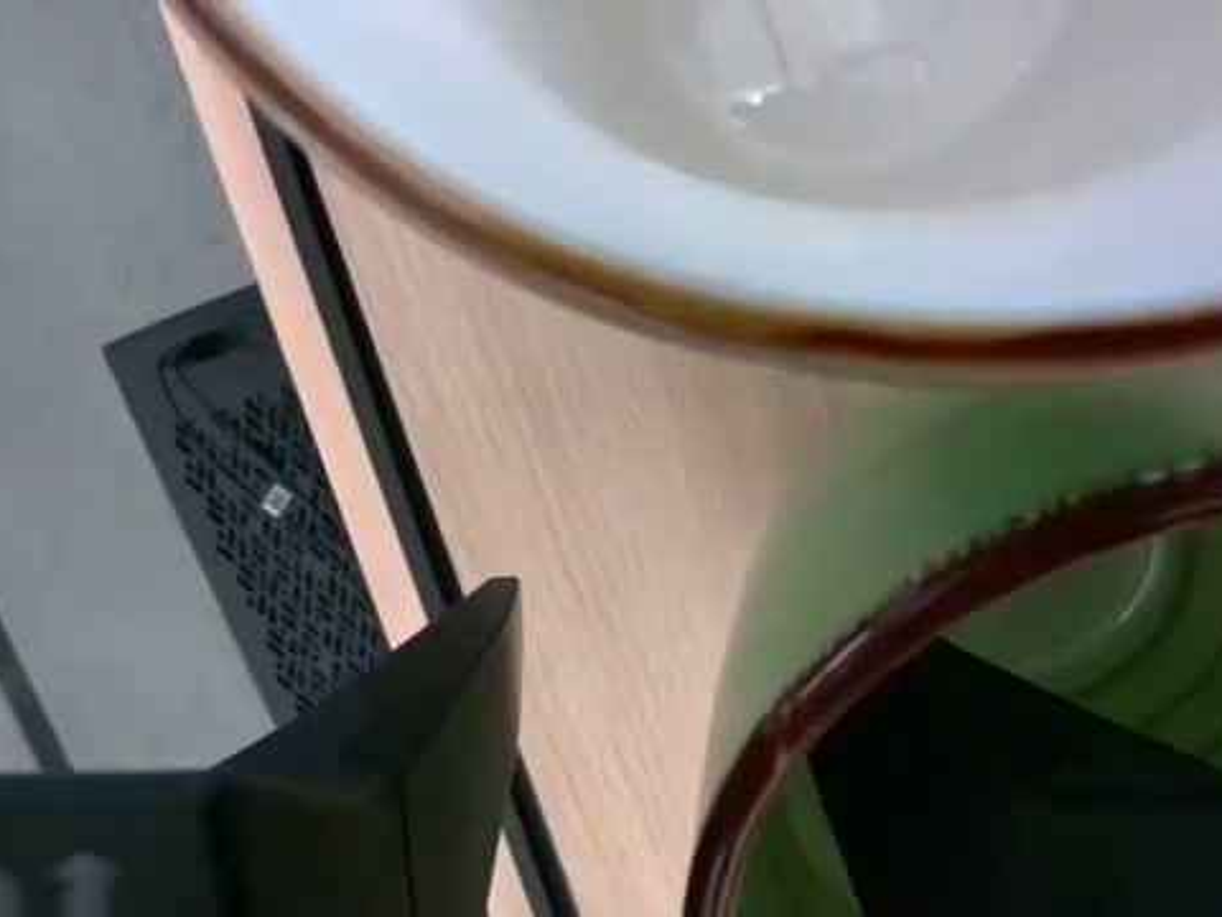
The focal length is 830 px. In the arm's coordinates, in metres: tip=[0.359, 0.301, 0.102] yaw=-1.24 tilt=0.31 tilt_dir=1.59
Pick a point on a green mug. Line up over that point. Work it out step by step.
Green mug: at (1164, 597)
Spot straight below the gripper: (719, 471)
Offset right in the picture: about 0.083 m
Offset up in the picture: about -0.016 m
Picture right, in the arm's axes = (cos(yaw), sin(yaw)) = (cos(-1.24), sin(-1.24)) = (0.325, -0.946)
Picture up, in the arm's axes = (-sin(yaw), cos(yaw)) = (0.946, 0.325)
Move = offset right * picture right + offset up * picture up = 0.083 * (0.325, -0.946) + (-0.016) * (0.946, 0.325) = (0.012, -0.084) m
New position = tip + move = (0.359, 0.301) + (0.012, -0.084) = (0.371, 0.217) m
Length of the move = sqrt(0.012^2 + (-0.084)^2) = 0.085 m
Lined up before the move (within 0.02 m)? 0.085 >= 0.02, so no
